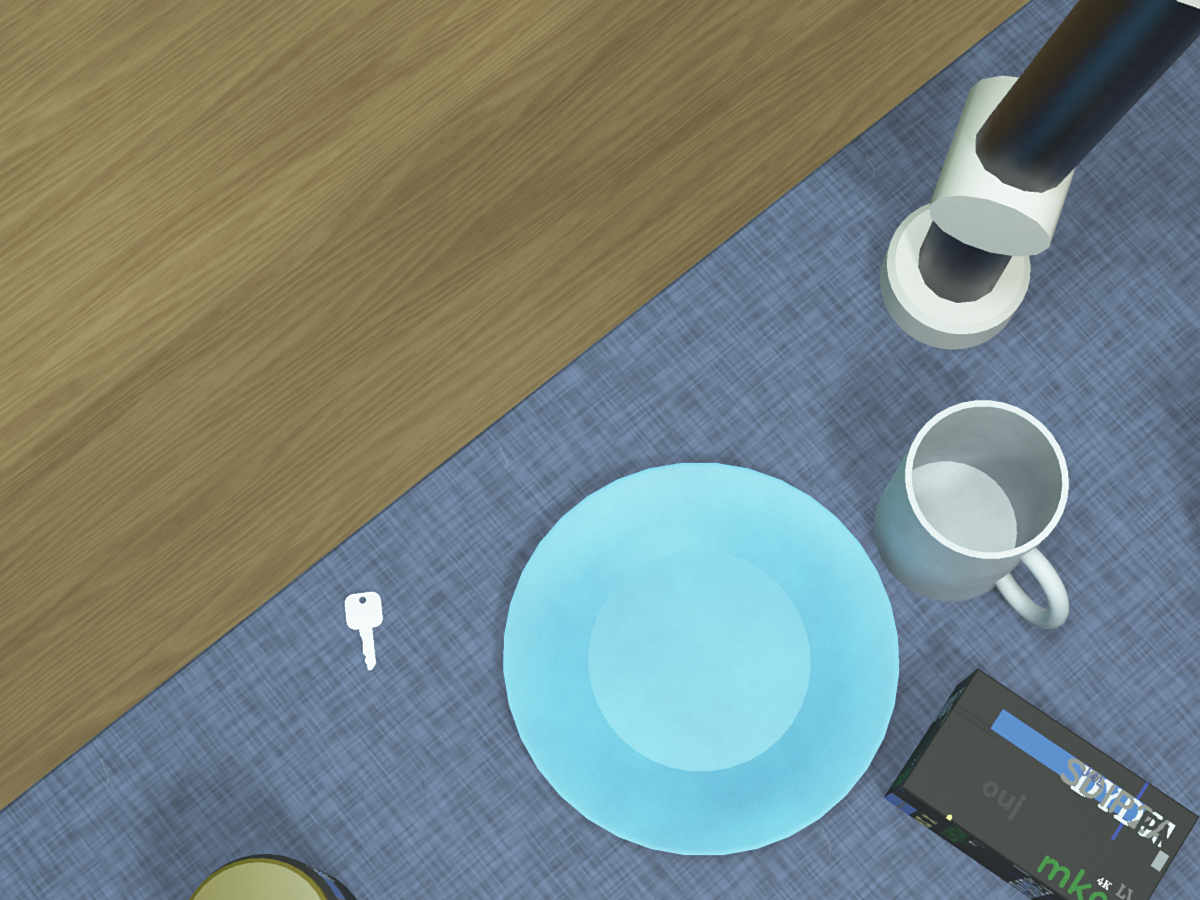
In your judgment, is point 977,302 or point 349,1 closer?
point 977,302

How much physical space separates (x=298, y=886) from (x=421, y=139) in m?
1.102

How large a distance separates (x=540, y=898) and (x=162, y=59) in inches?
44.56

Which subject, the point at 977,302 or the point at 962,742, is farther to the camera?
the point at 977,302

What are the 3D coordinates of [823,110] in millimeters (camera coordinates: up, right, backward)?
(318, 209, -1914)

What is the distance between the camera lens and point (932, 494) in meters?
1.091

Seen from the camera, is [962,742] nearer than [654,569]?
Yes

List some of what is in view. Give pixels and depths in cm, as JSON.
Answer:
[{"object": "plate", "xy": [701, 659], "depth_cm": 106.7}, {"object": "key", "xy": [365, 621], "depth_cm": 107.2}]

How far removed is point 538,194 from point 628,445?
82.8cm

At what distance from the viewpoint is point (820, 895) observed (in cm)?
104.1

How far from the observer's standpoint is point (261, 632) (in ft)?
3.522

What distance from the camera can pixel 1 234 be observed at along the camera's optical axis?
1878 millimetres

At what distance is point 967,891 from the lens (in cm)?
104.2

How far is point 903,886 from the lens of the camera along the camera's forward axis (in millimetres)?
1042

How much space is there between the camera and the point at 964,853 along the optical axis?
1046 mm

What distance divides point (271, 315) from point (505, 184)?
247 millimetres

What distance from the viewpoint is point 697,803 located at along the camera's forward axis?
104.2 cm

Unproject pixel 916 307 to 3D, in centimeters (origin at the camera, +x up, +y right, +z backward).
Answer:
(7.6, 16.8, -108.5)
